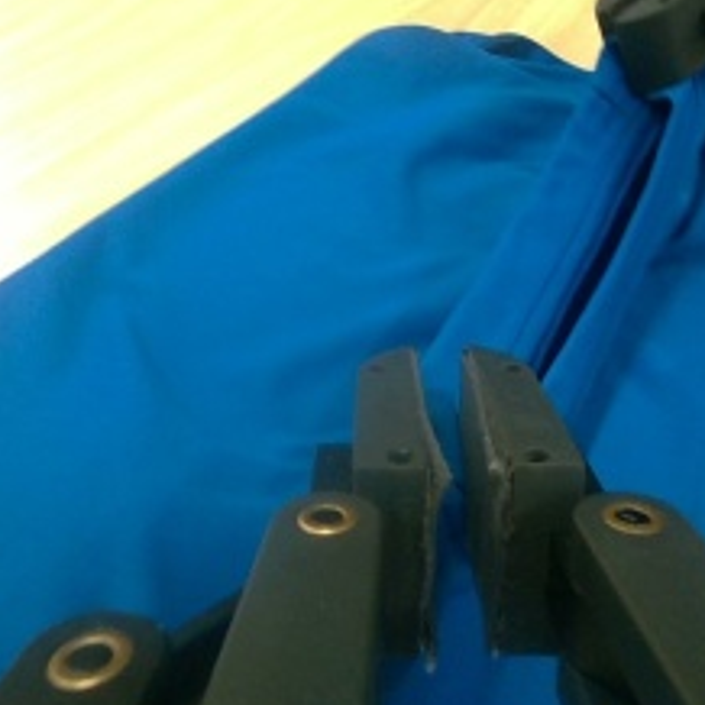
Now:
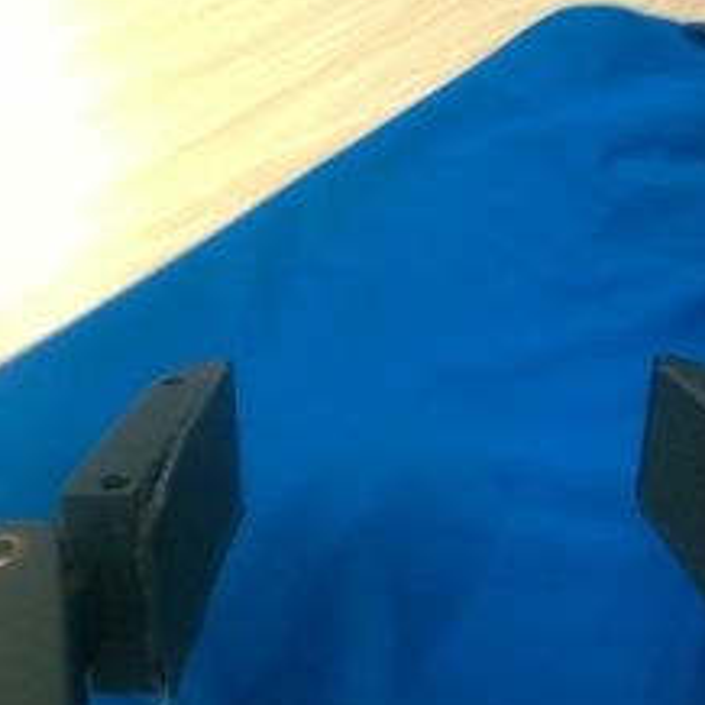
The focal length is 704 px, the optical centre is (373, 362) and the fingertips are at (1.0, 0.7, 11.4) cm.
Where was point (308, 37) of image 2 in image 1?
[134, 79]
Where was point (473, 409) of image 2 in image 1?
[273, 409]
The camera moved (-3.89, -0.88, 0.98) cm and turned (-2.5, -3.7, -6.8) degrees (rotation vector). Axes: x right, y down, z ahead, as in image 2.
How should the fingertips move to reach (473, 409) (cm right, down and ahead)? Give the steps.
Same point in image 1: (273, 409)
Lens distortion: small
With the camera's turn undone = (273, 409) rotated by (2.5, 3.7, 6.8) degrees = (316, 369)
Shift in x = 316 - 473 = -157 px
Pixels from centre = 316 - 373 = -57 px
Depth = (focal length · move right - pixels from centre · move ahead) / shift = (704 · (-3.89) - (-57) · 0.98) / (-157) = (-2738.56 - (-55.86)) / (-157) = -2682.7 / (-157) = 17.1 cm
Right of the camera = (x - centre x) · depth / focal length = (473 - 373) · 17.1 / 704 = 2.4 cm
Down from the camera = (y - centre y) · depth / focal length = (409 - 362) · 17.1 / 704 = 1.1 cm
Offset = (right, down, depth) - fingertips = (2.4, 1.1, 17.1) - (1.0, 0.7, 11.4) = (1.4, 0.4, 5.7) cm
Would closing now pinch that exact spot? no
